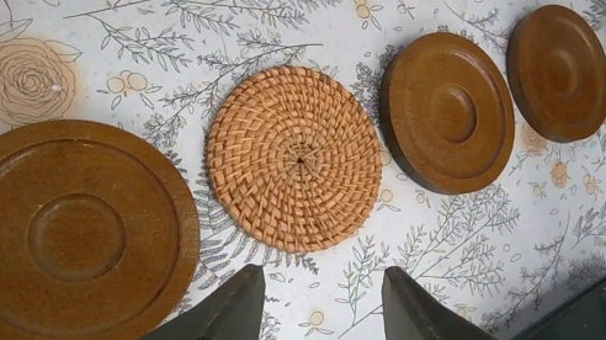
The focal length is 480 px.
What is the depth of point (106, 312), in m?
0.220
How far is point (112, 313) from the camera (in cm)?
22.1
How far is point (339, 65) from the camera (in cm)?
29.7
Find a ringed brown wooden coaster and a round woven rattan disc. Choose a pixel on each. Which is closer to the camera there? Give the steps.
Ringed brown wooden coaster: pixel (68, 221), depth ≈ 21.8 cm
Round woven rattan disc: pixel (293, 149), depth ≈ 27.2 cm
Depths: 21.8 < 27.2
Closer to the camera: ringed brown wooden coaster
